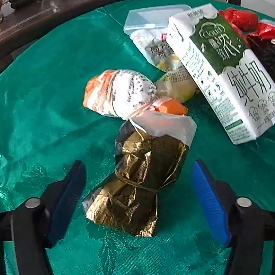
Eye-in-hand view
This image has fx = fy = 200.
The range offset of the spot at (43, 137) beyond the green-and-white milk carton near (229, 72) is 58 mm.
The camera sees the orange-and-white wrapper ball near (122, 94) at a depth of 160 mm.
The camera sees the green cloth near (36, 133) at a depth of 191 mm.
From the viewpoint, the spot at (57, 173) is farther than the crumpled gold foil wrapper near (139, 184) by approximately 41 mm.
The 3D distance between the crumpled gold foil wrapper near (139, 184) and the orange-and-white wrapper ball near (122, 94) comes to 77 mm.
